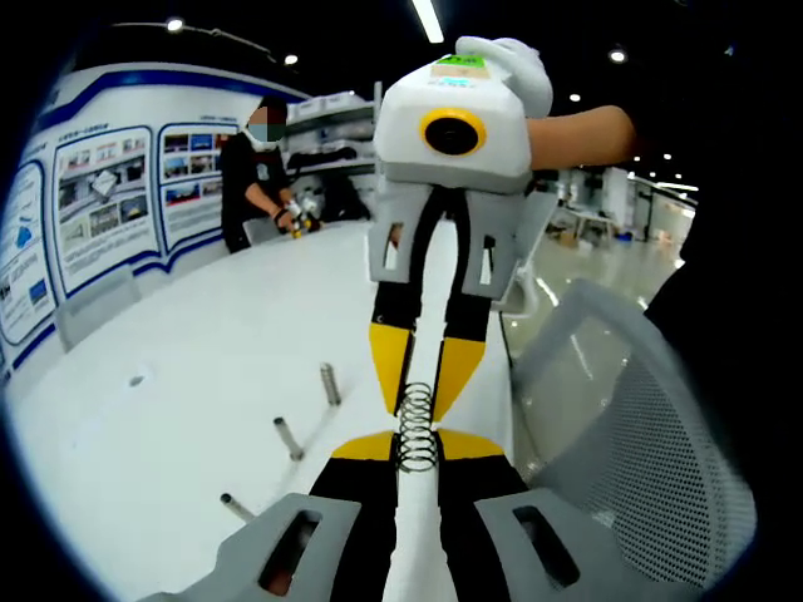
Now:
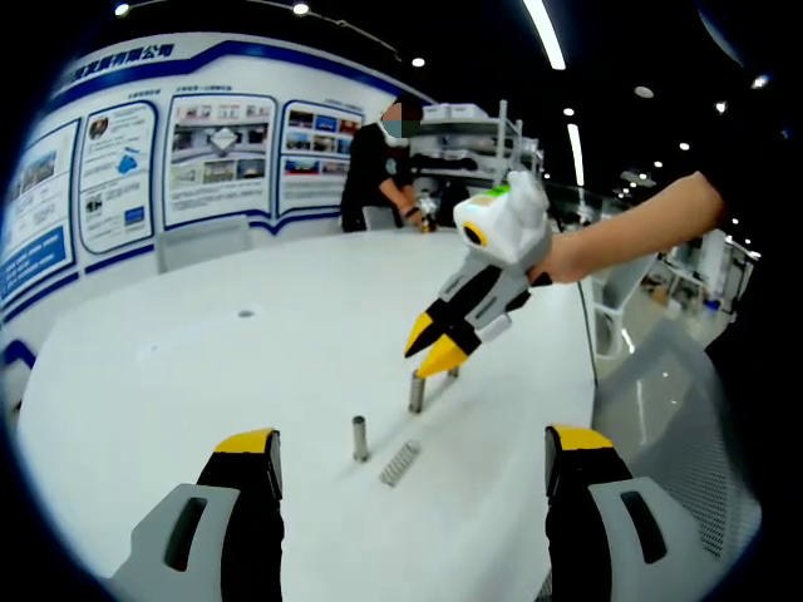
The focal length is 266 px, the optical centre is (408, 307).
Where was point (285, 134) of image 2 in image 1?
[162, 163]
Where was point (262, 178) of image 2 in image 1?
[146, 216]
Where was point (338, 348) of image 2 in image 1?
[218, 398]
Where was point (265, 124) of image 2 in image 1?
[142, 157]
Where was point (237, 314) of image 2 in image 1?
[129, 383]
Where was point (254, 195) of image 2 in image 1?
[141, 236]
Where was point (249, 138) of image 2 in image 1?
[128, 176]
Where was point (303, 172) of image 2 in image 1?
[184, 199]
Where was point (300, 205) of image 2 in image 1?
[187, 234]
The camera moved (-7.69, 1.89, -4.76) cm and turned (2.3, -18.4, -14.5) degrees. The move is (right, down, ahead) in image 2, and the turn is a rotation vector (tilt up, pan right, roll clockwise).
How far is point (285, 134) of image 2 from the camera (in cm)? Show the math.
Match in image 1: (162, 163)
Lens distortion: too large to triangulate
Depth by eye ~ 177.0 cm
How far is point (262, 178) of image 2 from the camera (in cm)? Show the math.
Match in image 1: (146, 216)
Lens distortion: too large to triangulate
Depth by eye ~ 179.6 cm
